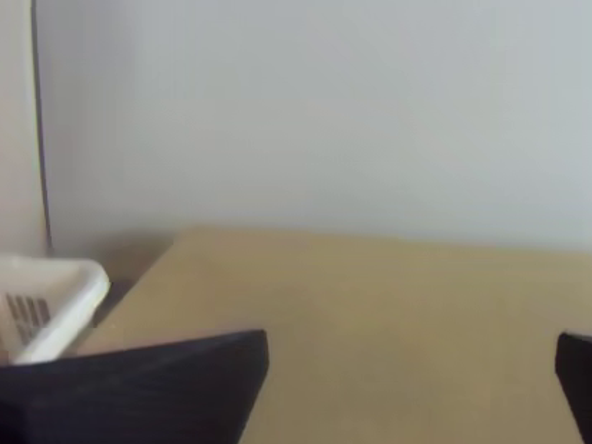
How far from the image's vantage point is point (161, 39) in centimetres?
65.1

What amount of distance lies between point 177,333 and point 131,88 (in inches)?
16.80

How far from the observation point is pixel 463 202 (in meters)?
0.65

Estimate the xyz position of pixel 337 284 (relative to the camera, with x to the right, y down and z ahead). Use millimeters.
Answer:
(40, 61, 483)

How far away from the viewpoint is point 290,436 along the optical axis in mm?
303

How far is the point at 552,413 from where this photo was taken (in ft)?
0.97

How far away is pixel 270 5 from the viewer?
0.60 meters

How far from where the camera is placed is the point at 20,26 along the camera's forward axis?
700mm

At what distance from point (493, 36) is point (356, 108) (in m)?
0.20

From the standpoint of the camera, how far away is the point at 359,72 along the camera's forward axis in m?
0.61

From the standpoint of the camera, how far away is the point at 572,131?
572mm

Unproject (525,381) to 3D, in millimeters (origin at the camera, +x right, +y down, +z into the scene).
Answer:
(168, 123, 330)

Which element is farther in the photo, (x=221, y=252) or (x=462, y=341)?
(x=221, y=252)

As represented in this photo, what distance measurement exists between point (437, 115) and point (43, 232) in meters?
0.72

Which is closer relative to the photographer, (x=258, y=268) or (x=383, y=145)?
(x=258, y=268)

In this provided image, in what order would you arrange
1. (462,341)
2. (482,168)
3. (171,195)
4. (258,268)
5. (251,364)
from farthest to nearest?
(171,195) → (482,168) → (258,268) → (462,341) → (251,364)

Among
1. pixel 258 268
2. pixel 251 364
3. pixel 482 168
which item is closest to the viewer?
pixel 251 364

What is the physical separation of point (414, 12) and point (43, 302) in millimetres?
553

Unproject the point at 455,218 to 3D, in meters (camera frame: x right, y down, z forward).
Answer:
(0.219, -0.005, 0.659)

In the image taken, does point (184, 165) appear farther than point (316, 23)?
Yes

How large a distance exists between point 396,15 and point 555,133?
0.26 m

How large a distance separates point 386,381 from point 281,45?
44.8cm

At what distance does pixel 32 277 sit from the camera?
1.615 ft
